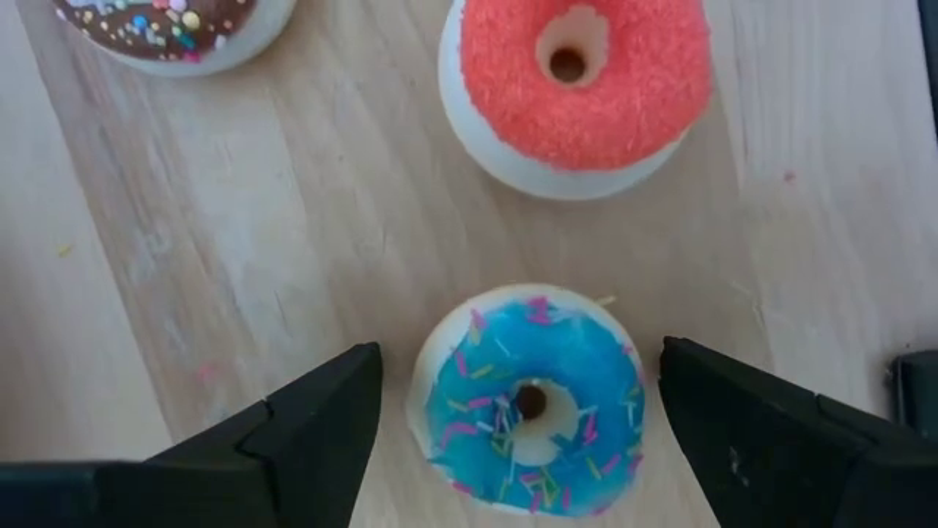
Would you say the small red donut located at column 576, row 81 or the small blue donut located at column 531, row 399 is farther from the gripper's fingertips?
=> small red donut
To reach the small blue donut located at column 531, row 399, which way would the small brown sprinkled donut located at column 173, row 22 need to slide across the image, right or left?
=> right
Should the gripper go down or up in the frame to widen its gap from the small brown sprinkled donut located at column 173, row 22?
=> down
